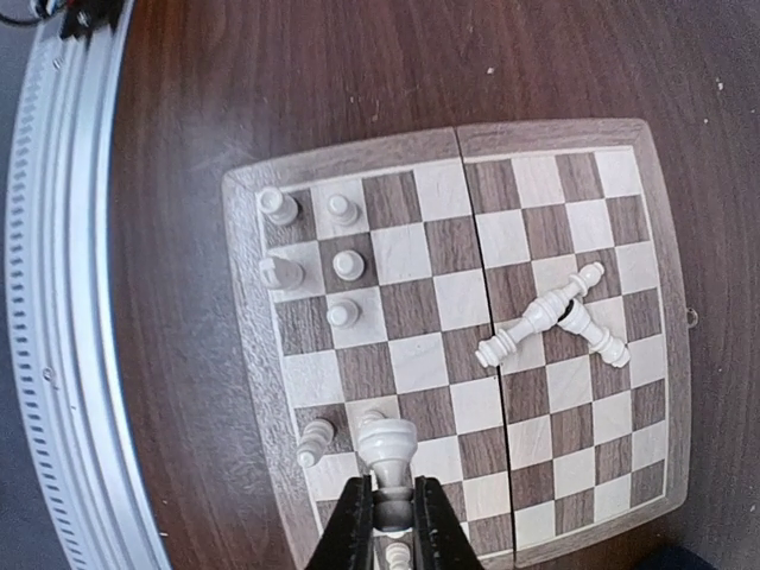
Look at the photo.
camera depth of the pawn @ (278, 207): 200 mm
the pawn @ (278, 207) est. width: 16 mm
